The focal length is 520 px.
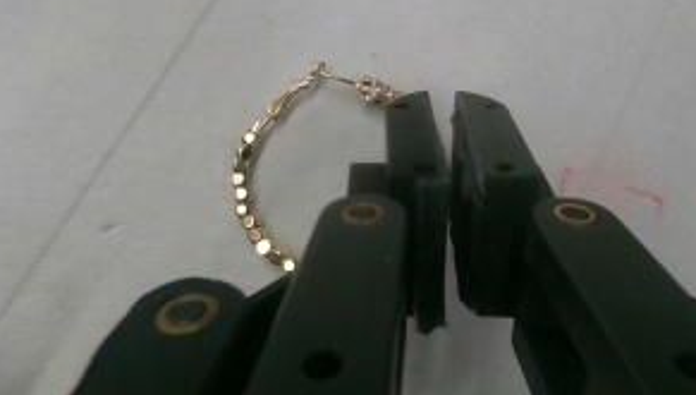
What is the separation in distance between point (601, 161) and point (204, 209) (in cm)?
8.6

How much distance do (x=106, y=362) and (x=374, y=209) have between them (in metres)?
0.04

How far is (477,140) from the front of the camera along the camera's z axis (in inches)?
3.46

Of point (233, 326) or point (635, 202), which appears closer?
point (233, 326)

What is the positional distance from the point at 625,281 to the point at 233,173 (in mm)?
78

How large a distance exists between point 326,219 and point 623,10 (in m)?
0.09

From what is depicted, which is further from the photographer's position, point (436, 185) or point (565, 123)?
point (565, 123)

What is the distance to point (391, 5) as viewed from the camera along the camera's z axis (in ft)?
0.38

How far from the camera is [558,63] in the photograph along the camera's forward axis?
11.4cm

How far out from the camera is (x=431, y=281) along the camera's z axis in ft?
0.29

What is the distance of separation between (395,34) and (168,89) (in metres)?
0.05

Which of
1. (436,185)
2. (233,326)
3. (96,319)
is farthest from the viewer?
(96,319)

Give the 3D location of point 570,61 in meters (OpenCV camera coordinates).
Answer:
(0.051, -0.031, 0.114)

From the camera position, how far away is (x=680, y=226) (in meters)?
0.11

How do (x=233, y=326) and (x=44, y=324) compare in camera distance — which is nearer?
(x=233, y=326)

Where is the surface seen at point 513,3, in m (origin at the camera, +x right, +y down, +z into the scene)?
(0.038, -0.045, 0.116)

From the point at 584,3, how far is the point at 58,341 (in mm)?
134

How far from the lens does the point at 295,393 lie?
0.169 feet

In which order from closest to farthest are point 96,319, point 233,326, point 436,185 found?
point 233,326 < point 436,185 < point 96,319

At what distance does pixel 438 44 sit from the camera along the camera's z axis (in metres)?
0.12

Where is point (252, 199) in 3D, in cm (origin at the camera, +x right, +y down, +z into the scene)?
(-1.9, 0.0, 11.1)

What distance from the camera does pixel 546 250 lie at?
0.07 m

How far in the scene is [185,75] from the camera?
4.54 inches
